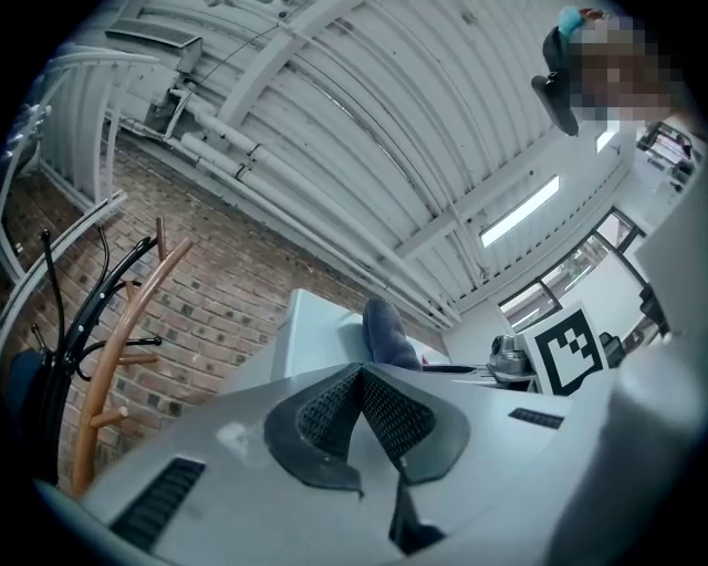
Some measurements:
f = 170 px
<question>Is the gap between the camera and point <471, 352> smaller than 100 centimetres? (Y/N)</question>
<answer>N</answer>
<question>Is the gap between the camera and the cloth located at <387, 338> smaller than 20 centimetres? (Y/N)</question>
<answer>Y</answer>
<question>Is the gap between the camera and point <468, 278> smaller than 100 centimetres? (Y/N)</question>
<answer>N</answer>
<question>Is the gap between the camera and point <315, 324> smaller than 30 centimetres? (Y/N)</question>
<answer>Y</answer>
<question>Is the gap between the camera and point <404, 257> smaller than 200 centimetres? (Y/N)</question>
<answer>Y</answer>
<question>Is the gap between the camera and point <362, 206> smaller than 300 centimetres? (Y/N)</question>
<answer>Y</answer>
